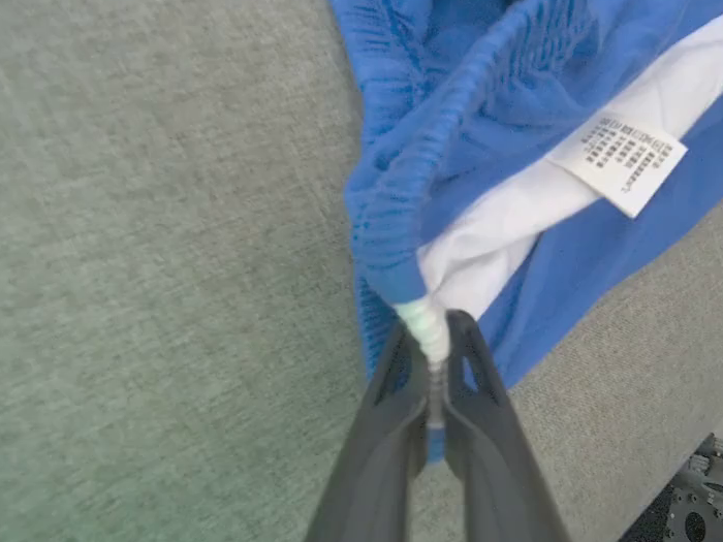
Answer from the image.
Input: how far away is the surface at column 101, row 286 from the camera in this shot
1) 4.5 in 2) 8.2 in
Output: 1)
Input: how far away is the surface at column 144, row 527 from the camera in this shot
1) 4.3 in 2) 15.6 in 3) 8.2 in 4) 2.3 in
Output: 1)
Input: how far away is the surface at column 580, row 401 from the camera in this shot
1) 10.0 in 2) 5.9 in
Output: 2)
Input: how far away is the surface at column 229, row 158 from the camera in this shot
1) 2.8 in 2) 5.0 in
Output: 2)
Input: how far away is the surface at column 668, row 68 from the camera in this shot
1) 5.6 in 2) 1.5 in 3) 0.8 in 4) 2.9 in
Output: 1)
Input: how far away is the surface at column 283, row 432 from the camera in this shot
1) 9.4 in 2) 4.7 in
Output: 2)
